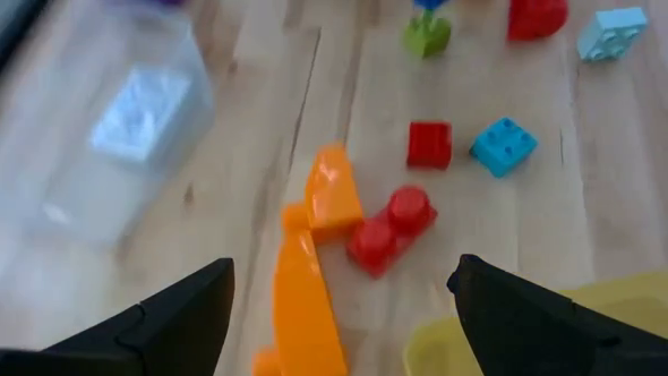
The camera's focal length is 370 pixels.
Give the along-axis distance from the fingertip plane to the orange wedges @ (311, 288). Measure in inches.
Approximately 4.2 inches
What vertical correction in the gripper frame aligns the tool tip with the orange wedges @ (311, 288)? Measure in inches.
2.9 inches down
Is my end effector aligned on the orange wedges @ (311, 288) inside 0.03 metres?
No
